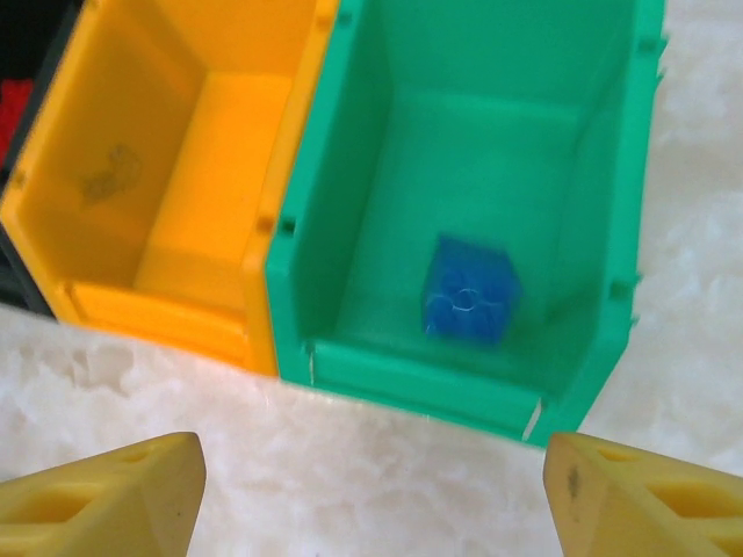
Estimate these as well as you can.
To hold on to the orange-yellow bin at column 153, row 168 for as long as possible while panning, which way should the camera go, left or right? Left.
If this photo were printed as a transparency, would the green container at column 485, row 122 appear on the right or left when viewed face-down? Left.
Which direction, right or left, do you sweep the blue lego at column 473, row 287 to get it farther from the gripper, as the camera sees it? Right.
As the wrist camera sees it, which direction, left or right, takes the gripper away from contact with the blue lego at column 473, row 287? Left.
